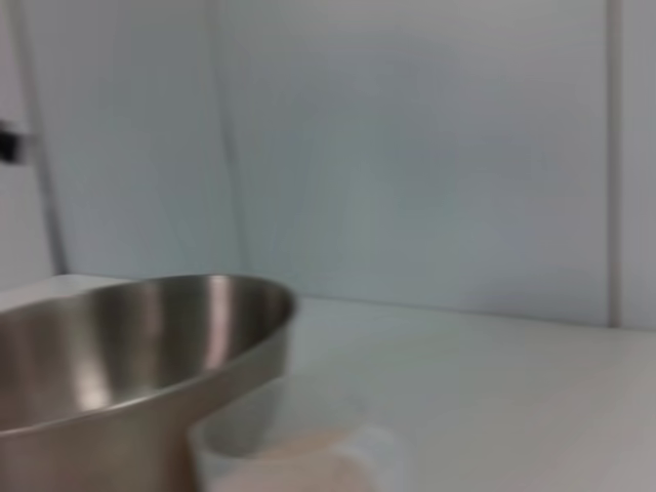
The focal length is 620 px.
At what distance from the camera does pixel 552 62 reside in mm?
483

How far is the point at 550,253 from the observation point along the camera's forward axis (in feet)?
1.724

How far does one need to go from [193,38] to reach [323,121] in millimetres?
186

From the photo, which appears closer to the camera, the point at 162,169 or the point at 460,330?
the point at 460,330

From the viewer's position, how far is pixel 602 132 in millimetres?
481

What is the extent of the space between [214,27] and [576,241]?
423 mm

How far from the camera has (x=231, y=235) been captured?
72.7 cm

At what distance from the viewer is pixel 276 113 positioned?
0.643 m

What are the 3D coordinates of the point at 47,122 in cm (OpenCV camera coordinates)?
(-40.1, -17.4, 87.4)

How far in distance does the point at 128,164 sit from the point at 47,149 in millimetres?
175

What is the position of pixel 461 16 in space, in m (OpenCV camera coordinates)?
(0.105, -0.190, 0.516)

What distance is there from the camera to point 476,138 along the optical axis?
0.533m

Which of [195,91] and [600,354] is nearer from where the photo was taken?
[600,354]

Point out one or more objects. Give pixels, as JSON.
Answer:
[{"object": "bowl", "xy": [124, 350]}, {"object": "cup", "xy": [298, 462]}]

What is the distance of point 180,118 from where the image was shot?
72.3 cm

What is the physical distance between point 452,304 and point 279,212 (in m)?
0.215

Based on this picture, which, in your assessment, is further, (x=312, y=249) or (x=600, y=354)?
(x=312, y=249)

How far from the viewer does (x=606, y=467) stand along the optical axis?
1.104 ft
